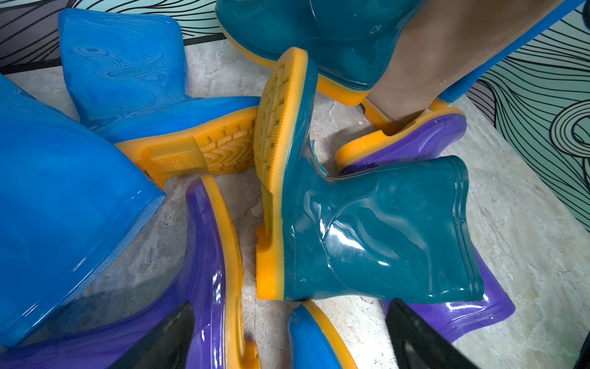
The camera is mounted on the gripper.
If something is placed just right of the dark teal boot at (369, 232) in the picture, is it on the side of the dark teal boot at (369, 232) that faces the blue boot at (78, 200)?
no

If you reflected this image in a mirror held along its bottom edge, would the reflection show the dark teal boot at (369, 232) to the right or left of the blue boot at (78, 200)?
right

